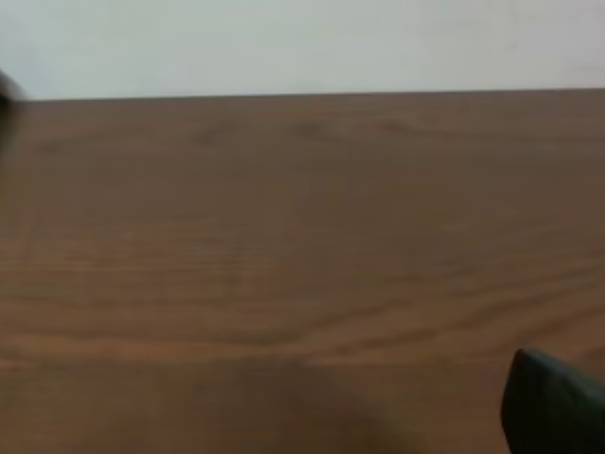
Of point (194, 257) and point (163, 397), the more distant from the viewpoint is point (194, 257).
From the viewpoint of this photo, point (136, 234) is 41 cm away.
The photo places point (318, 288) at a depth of 38 cm.
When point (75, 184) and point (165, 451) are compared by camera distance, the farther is point (75, 184).
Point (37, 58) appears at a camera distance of 55 cm.
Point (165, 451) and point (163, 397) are 3 cm apart.
